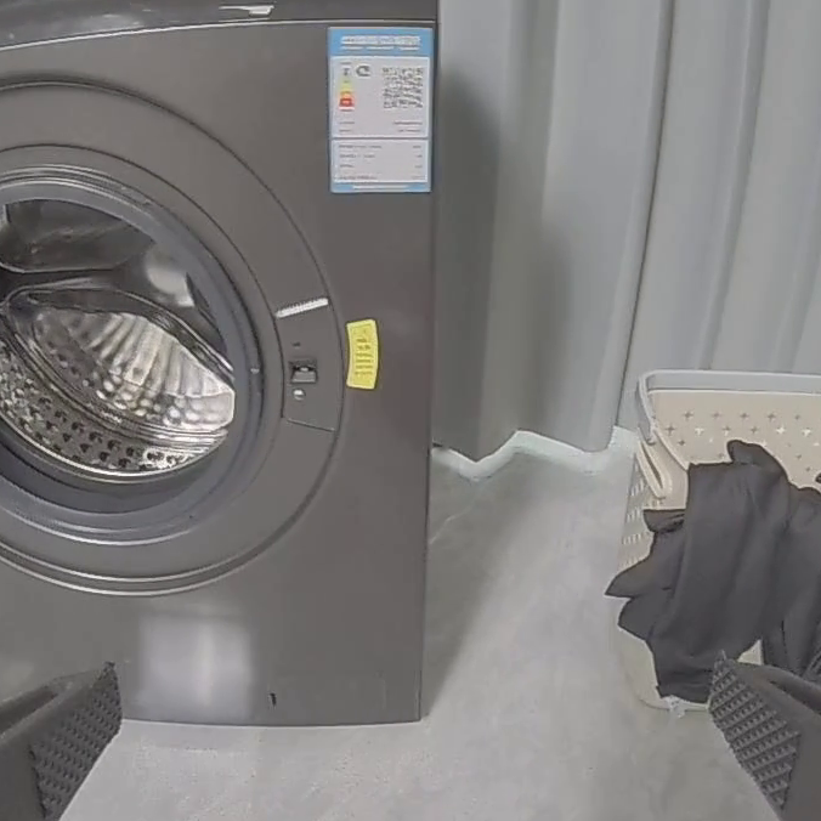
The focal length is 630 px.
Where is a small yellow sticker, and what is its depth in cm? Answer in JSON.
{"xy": [358, 330], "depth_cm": 46.5}
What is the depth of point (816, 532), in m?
0.509
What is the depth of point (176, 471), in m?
0.588
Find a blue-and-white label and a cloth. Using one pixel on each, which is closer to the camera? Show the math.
Blue-and-white label: pixel (383, 71), depth ≈ 39.3 cm
Cloth: pixel (771, 564), depth ≈ 51.6 cm
Comparison: 39.3 < 51.6
Answer: blue-and-white label
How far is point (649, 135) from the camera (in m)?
0.954
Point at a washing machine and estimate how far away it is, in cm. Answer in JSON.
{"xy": [75, 323], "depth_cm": 77.5}
